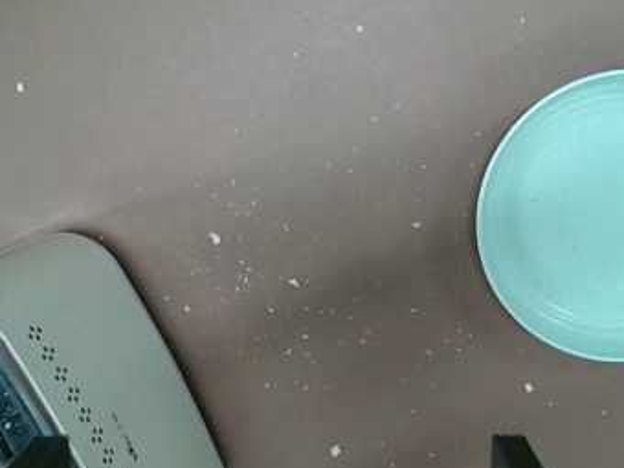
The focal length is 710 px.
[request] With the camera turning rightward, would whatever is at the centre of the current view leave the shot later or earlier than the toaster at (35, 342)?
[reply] later
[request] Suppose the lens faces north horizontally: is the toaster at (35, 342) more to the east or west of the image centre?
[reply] west
